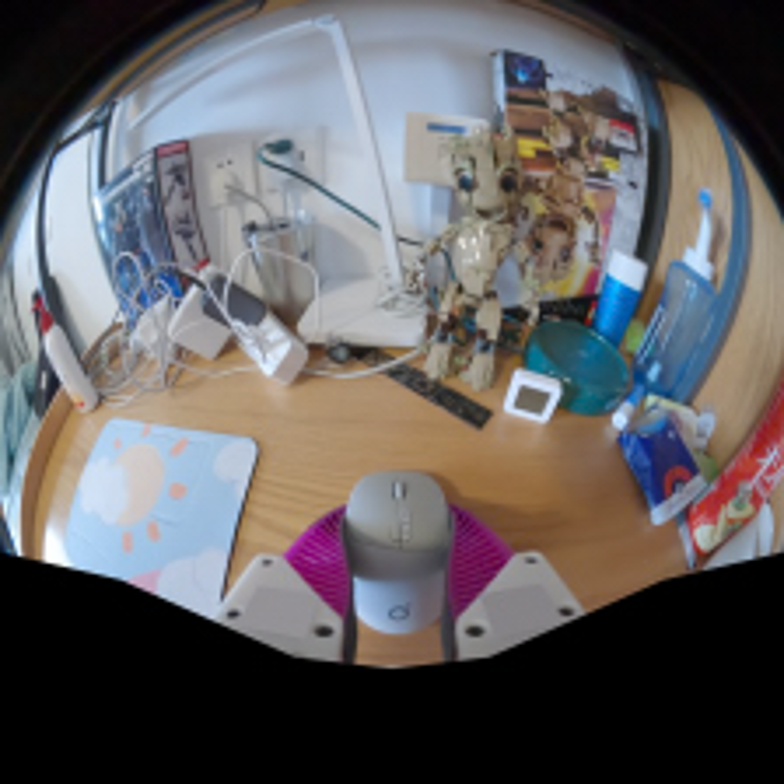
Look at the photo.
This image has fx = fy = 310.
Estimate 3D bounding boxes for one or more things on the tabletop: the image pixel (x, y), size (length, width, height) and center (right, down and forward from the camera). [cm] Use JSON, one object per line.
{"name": "white square digital clock", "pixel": [530, 393], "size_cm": [4.5, 1.4, 4.5], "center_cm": [12.0, 0.6, 24.2]}

